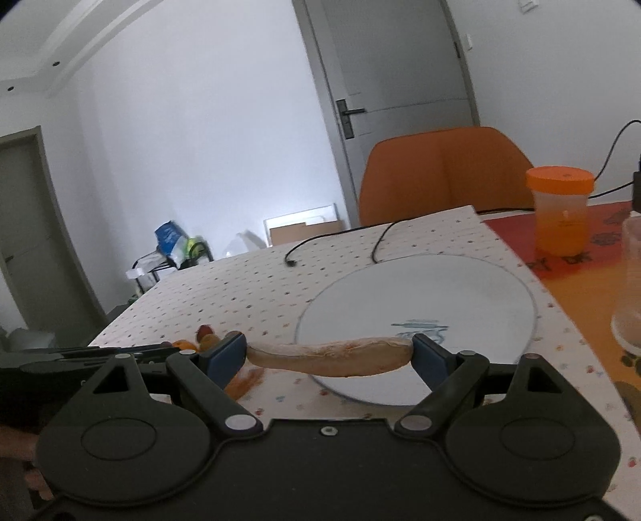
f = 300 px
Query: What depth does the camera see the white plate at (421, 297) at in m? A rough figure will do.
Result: 0.3 meters.
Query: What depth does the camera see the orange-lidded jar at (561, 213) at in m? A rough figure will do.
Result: 0.3 meters.
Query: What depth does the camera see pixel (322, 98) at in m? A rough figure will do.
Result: 1.5 meters.
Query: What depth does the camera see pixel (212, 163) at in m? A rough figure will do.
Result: 1.7 meters.
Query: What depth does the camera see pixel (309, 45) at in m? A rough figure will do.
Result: 1.4 meters.
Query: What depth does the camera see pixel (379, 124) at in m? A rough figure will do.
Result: 1.5 meters.
